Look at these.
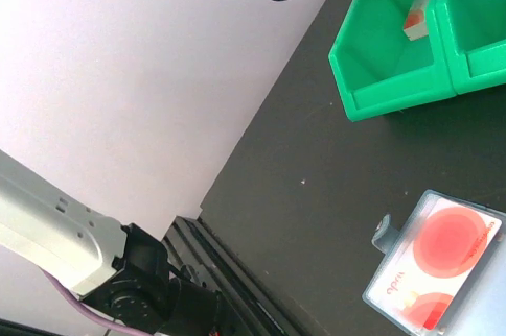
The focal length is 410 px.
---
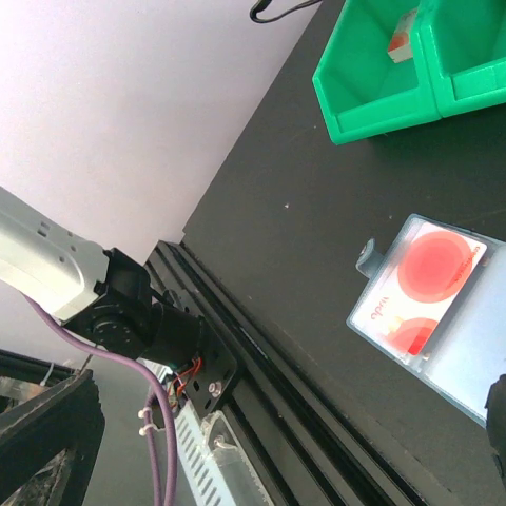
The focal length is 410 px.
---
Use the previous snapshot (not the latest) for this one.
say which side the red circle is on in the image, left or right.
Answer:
right
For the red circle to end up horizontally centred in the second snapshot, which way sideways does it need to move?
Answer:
left
